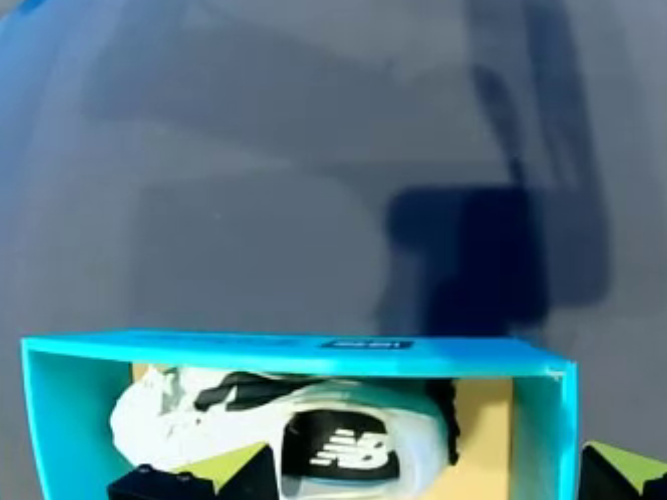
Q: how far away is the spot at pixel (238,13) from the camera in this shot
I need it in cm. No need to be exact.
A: Approx. 42 centimetres
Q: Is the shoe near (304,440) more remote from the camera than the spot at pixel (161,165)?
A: No
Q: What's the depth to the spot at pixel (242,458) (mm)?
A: Approx. 96 millimetres
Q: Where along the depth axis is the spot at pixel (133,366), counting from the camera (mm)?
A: Approx. 385 millimetres
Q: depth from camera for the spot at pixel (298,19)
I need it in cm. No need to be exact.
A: Approx. 40 centimetres
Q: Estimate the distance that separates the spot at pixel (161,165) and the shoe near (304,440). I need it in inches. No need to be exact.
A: Approx. 12 inches
